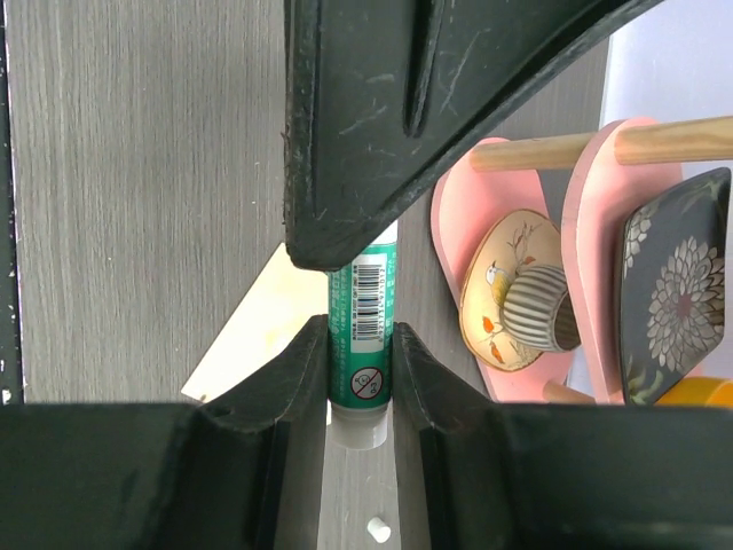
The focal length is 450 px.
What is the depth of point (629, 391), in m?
0.401
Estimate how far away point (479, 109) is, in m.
0.092
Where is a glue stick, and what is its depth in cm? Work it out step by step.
Pixel: (360, 289)
Edges: (330, 334), (391, 336)
Span in the image = √((391 - 330)² + (336 - 334)²) = 61 px
Actual span ≈ 1.7 cm
Depth = focal length · actual span / span in the image = 450 · 1.7 / 61 = 12.5 cm
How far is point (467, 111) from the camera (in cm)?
9.2
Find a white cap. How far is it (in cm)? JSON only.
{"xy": [357, 429], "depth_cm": 13.3}
